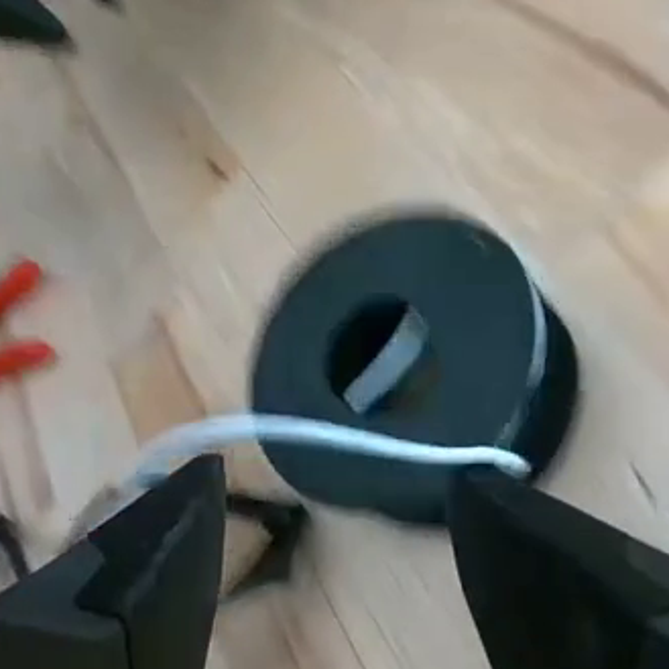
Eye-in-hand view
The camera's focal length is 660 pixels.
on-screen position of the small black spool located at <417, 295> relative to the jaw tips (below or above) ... above
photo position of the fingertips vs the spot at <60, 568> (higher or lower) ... higher
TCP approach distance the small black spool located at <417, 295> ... 4.2 cm
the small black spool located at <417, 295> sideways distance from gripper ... 1.9 cm to the right
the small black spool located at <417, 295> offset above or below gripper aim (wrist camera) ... 2.0 cm up
